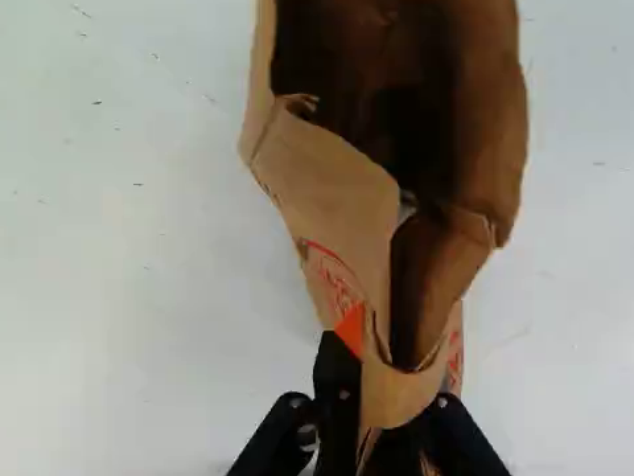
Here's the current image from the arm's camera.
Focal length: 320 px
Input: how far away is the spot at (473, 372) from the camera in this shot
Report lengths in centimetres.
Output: Somewhere near 44 centimetres.
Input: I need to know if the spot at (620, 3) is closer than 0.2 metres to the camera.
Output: Nope
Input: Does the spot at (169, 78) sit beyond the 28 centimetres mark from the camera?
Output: Yep
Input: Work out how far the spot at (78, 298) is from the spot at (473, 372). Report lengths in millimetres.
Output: About 602 millimetres, straight-line.
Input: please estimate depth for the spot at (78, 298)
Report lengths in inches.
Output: I'd say 20 inches.
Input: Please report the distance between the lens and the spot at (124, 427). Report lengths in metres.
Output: It's about 0.58 metres away.
